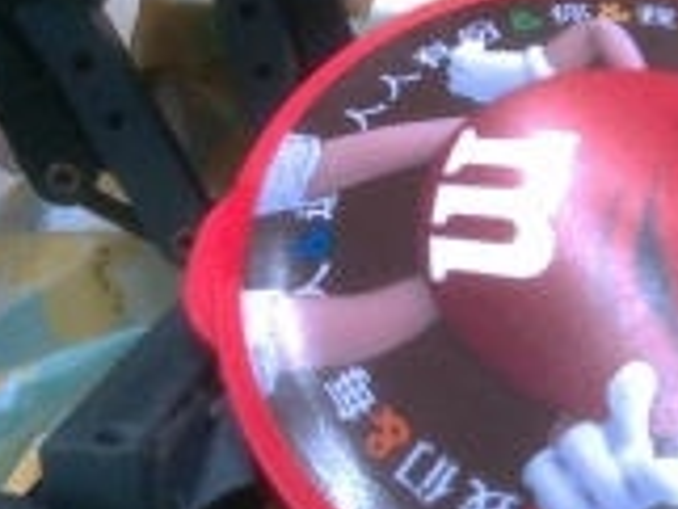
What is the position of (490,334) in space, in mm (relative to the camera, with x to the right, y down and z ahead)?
(12, 6, 70)

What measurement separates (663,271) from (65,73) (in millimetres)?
107

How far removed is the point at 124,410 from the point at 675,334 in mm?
43

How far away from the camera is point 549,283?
0.071m

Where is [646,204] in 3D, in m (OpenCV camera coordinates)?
(0.026, -0.004, 0.073)

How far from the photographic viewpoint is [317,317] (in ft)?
0.238

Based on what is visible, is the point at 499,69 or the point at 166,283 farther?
the point at 166,283

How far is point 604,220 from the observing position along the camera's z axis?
7.3 cm

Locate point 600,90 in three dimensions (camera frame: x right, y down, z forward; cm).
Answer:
(2.4, -1.5, 8.1)

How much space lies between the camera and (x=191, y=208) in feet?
0.526

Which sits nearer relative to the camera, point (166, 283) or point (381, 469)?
point (381, 469)

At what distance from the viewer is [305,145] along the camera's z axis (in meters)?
0.082

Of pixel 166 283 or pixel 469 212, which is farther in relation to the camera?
pixel 166 283

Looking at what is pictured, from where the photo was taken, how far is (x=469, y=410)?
67 millimetres

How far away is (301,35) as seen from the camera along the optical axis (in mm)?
154

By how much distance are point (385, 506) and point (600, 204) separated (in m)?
0.030

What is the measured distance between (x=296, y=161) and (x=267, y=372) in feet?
0.066

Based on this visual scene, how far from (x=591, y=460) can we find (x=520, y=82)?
1.42 inches

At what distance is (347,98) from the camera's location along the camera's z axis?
8.5cm

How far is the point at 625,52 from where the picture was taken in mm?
83
